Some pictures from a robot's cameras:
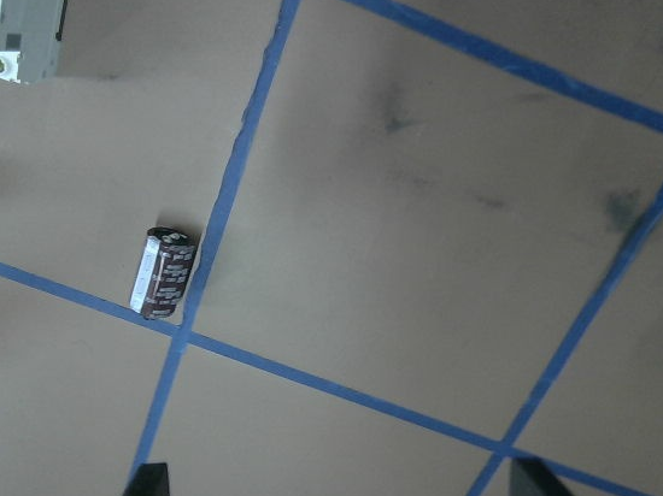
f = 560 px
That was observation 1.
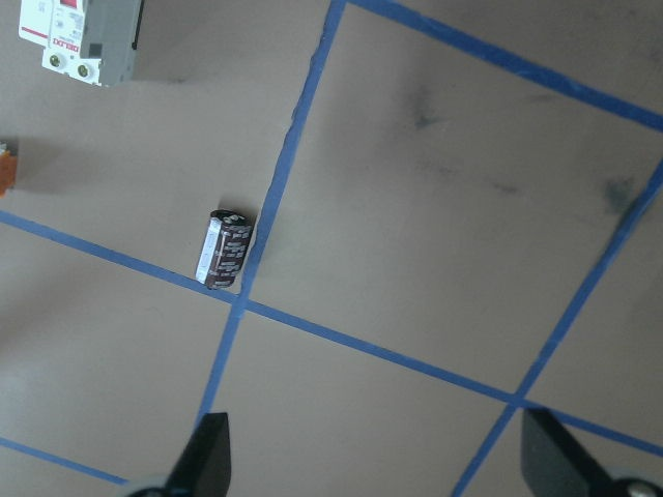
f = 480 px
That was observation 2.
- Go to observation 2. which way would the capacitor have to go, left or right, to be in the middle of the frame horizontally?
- right
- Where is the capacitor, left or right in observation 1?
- left
